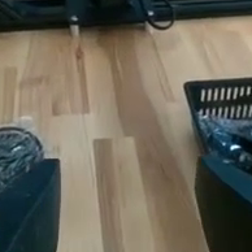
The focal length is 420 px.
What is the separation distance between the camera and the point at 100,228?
379 mm

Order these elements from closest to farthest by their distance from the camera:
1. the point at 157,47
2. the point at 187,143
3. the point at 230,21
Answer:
the point at 187,143 < the point at 157,47 < the point at 230,21

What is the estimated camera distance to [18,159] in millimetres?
421

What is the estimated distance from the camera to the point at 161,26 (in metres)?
0.599

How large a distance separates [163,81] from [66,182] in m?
0.187

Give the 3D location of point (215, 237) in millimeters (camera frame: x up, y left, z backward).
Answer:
(-24, -20, -96)

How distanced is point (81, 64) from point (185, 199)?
0.233 metres

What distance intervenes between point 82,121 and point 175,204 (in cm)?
14.2

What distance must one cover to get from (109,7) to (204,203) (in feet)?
1.775

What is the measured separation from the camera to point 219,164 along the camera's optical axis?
0.336 feet

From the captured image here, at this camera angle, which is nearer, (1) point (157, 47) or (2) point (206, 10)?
(1) point (157, 47)

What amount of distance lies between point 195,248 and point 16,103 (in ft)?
0.849

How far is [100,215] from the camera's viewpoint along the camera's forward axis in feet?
1.274

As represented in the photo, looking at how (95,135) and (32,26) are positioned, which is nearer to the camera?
(95,135)

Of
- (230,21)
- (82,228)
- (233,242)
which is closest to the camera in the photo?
(233,242)

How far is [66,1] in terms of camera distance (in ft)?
1.942

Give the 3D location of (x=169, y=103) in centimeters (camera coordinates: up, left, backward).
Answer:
(2.7, -5.0, -49.4)

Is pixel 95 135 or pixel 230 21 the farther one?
pixel 230 21

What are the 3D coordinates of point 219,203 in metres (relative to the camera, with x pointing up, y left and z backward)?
(-0.016, -0.020, -0.093)

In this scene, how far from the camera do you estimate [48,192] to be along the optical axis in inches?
3.39

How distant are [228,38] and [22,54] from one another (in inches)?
11.17

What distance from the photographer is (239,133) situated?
1.312 feet

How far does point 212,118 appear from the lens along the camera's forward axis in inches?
17.36
